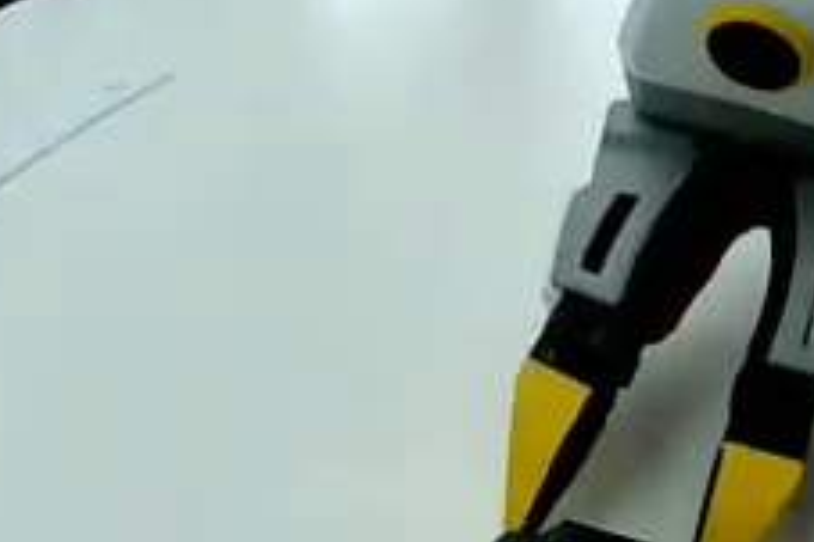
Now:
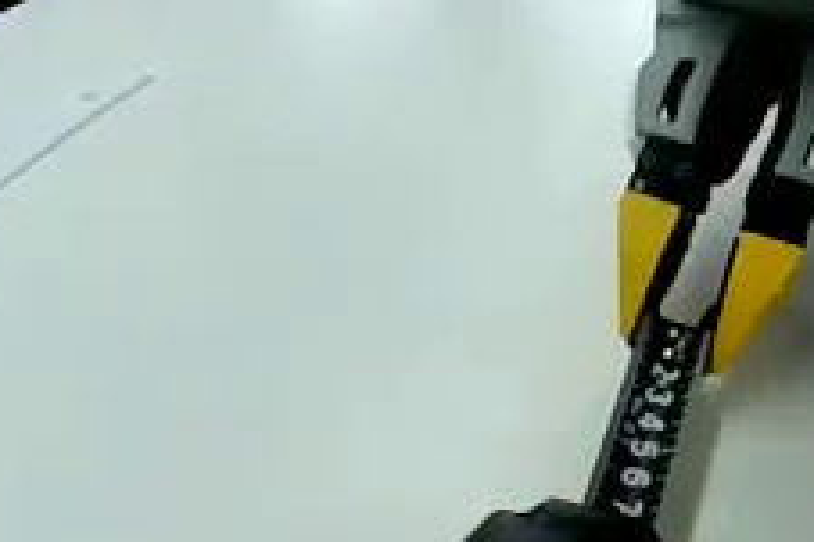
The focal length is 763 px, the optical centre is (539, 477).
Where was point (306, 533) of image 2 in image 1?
[312, 537]
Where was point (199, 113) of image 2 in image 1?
[218, 113]
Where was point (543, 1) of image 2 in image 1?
[564, 25]
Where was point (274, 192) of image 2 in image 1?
[291, 197]
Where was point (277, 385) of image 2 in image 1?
[288, 389]
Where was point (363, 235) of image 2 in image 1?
[379, 246]
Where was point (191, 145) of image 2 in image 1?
[210, 145]
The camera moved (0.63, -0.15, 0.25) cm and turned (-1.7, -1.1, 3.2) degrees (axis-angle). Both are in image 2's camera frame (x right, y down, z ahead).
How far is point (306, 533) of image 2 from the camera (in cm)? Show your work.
Match in image 1: (312, 537)
Lens distortion: small
Corrected for the turn = (312, 537) rotated by (1.7, 1.1, -3.2) degrees = (331, 526)
Disparity in x = 331 - 306 = 25 px
Pixels from centre = 331 - 539 = -208 px
Depth = (focal length * move right - pixels from centre * move ahead) / disparity = (763 * 0.63 - (-208) * 0.25) / 25 = (480.69 - (-52)) / 25 = 532.69 / 25 = 21.3 cm
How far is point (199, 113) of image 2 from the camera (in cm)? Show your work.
Match in image 1: (218, 113)
Lens distortion: too large to triangulate
Depth by eye: about 40.5 cm
